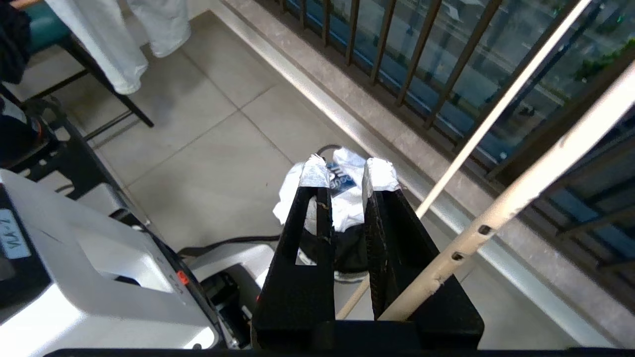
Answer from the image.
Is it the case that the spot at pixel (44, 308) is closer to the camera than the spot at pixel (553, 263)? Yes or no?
Yes.
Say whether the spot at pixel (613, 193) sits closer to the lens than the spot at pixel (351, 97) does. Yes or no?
Yes.
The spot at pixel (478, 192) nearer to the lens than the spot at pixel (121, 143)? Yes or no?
Yes.
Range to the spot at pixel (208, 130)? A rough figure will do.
1474 millimeters.
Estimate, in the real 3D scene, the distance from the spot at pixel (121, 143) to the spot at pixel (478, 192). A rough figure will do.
1492 millimeters.
